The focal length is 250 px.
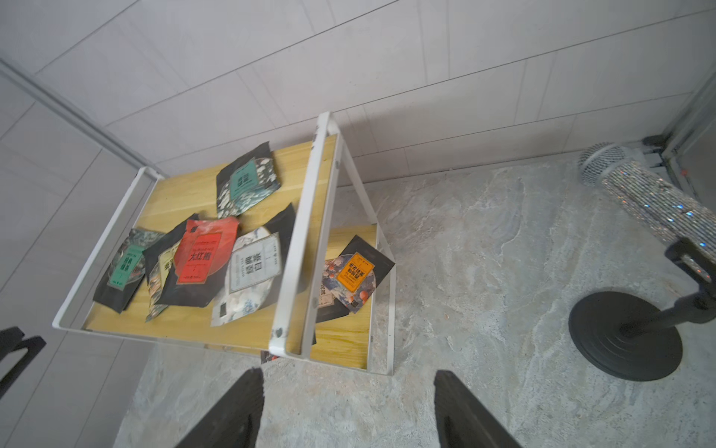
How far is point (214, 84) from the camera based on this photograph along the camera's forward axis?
50.2 centimetres

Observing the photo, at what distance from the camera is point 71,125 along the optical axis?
613 millimetres

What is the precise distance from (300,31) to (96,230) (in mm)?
695

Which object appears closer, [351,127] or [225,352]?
[351,127]

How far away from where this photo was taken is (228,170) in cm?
30.6

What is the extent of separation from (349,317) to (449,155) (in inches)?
16.52

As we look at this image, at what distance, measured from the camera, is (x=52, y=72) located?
1.731 feet

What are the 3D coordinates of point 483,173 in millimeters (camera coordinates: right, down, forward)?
(297, -129, 543)

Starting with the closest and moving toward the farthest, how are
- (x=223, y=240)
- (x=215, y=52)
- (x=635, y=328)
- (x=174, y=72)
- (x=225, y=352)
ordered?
(x=223, y=240), (x=635, y=328), (x=215, y=52), (x=174, y=72), (x=225, y=352)

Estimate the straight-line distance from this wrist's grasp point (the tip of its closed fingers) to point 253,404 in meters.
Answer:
0.03

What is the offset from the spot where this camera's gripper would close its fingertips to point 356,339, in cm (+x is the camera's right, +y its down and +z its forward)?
(1.2, 7.7, 24.1)

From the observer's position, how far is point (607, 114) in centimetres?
43.9

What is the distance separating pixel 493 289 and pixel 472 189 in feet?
0.68

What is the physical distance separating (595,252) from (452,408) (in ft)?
1.64

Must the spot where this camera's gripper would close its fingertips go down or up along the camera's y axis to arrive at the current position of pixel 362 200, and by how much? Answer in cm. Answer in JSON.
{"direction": "up", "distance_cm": 9.9}

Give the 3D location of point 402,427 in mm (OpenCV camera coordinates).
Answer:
(91, 289, 409)

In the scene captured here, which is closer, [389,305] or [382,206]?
[389,305]

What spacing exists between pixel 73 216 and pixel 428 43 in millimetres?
864

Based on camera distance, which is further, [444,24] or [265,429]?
[265,429]

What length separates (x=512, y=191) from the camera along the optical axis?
50.3cm

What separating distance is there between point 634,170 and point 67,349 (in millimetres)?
1074

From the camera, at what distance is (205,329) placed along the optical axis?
217 mm

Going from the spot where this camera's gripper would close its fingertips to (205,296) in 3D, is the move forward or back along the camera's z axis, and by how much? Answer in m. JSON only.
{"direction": "forward", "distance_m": 0.125}

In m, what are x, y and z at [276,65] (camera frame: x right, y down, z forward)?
(-0.129, -0.290, 0.455)

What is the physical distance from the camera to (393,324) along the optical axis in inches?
19.01

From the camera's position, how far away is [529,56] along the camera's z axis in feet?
1.26

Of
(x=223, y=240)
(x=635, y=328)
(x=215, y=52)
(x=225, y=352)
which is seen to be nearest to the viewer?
(x=223, y=240)
